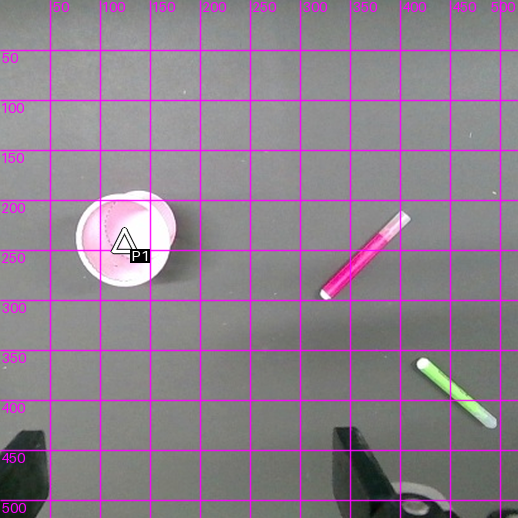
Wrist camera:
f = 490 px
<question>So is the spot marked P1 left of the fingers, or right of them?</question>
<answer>left</answer>
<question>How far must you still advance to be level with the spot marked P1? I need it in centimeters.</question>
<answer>40 centimetres</answer>
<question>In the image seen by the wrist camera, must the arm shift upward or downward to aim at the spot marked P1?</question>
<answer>up</answer>
